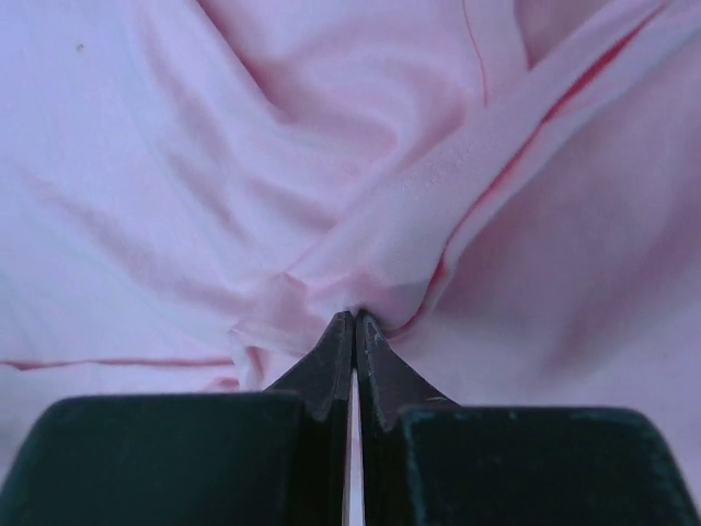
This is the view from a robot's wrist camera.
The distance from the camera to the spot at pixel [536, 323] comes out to fifteen centimetres.
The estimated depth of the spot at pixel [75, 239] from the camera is twenty-two centimetres.
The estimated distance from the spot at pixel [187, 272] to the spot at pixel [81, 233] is seven centimetres.
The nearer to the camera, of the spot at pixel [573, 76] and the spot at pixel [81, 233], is the spot at pixel [573, 76].
